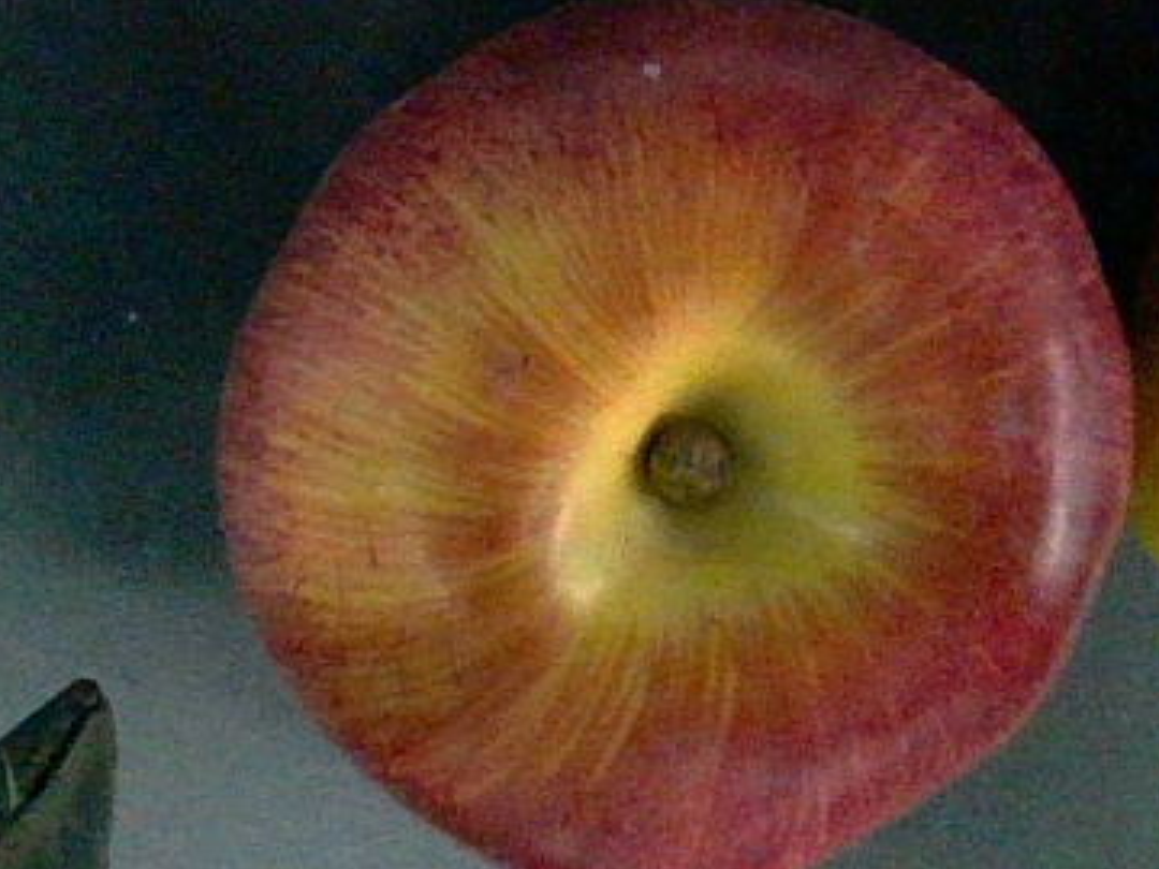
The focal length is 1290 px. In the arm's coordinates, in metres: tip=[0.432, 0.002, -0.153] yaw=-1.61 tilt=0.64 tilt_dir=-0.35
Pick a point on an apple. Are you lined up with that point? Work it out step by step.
Apple: pixel (677, 452)
Where the gripper would land if it went straight down: (635, 737)
Offset right in the picture: about 0.001 m
Offset up in the picture: about 0.022 m
Picture right, in the arm's axes = (cos(yaw), sin(yaw)) = (cos(-1.61), sin(-1.61)) = (-0.039, -0.999)
Picture up, in the arm's axes = (-sin(yaw), cos(yaw)) = (0.999, -0.039)
Move = offset right * picture right + offset up * picture up = 0.001 * (-0.039, -0.999) + 0.022 * (0.999, -0.039) = (0.022, -0.002) m
Goal = tip + move = (0.432, 0.002) + (0.022, -0.002) = (0.454, 0.000) m
Distance to move = sqrt(0.022^2 + (-0.002)^2) = 0.022 m
Lined up (within 0.02 m)? 0.022 >= 0.02, so no
